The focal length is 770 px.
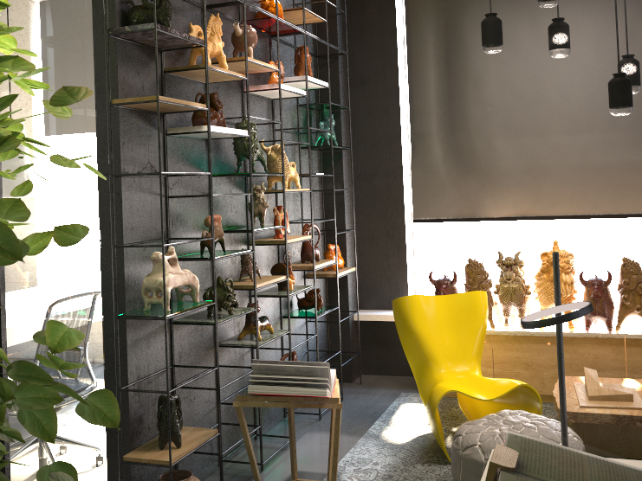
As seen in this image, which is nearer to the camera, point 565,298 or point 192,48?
point 192,48

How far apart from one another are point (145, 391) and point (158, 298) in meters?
0.43

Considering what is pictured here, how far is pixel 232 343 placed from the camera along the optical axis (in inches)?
181

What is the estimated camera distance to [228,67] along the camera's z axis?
15.2ft

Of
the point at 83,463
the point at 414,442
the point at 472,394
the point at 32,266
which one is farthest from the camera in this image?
the point at 414,442

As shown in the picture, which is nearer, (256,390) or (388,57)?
(256,390)

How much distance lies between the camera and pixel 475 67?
6.21 m

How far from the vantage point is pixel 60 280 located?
11.1 feet

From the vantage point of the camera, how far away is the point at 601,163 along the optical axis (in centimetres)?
597

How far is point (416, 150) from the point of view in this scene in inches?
254

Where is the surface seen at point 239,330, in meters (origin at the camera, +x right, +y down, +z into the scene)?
(-0.52, 0.56, 4.91)

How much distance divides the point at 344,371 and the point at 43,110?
3.90 m

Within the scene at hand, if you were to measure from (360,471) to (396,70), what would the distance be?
3.41 m

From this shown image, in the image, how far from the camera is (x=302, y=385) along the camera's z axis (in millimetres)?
3897

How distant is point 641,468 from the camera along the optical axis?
195 cm

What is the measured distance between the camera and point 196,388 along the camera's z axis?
13.5 feet

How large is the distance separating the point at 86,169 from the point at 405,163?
3.59 m

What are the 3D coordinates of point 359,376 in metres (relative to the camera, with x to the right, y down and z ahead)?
(0.32, 1.11, 6.43)

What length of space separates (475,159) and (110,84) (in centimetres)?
351

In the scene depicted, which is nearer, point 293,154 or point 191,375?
point 191,375

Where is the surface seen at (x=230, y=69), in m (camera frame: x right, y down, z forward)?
(-0.57, -1.08, 4.74)

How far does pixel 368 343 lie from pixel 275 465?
7.29 ft

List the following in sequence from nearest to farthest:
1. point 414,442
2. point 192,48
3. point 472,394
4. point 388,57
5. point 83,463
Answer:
point 83,463 < point 192,48 < point 472,394 < point 414,442 < point 388,57
